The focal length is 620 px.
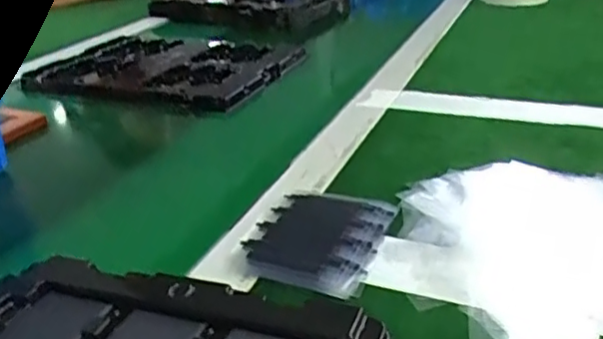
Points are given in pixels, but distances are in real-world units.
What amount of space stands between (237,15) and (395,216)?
609 mm

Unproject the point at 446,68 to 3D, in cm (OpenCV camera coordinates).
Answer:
(16.4, -11.4, 69.9)

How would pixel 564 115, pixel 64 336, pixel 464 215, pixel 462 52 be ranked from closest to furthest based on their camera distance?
pixel 64 336 → pixel 464 215 → pixel 564 115 → pixel 462 52

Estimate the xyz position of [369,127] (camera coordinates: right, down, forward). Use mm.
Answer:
(60, -37, 545)

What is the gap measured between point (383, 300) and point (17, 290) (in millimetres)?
202

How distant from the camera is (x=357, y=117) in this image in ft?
1.89

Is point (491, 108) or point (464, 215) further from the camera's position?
point (491, 108)

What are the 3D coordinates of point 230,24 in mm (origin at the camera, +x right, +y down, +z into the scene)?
(-109, -222, 948)

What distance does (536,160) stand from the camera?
491mm

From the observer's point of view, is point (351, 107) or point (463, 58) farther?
point (463, 58)

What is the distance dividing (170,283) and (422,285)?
138 millimetres

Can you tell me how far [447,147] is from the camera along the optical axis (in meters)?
0.49

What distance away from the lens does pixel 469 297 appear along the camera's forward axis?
0.33 meters

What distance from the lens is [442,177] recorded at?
0.45m

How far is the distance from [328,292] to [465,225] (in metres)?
0.11

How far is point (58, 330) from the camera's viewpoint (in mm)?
313

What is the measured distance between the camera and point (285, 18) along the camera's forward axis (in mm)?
880

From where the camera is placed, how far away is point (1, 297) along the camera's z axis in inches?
13.25

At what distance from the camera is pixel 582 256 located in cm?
35.3

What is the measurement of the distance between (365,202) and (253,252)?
0.289 ft

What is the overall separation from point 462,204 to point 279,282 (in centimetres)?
13.9

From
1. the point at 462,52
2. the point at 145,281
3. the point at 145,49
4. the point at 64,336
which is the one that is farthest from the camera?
the point at 145,49

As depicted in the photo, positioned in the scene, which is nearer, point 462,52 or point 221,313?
point 221,313
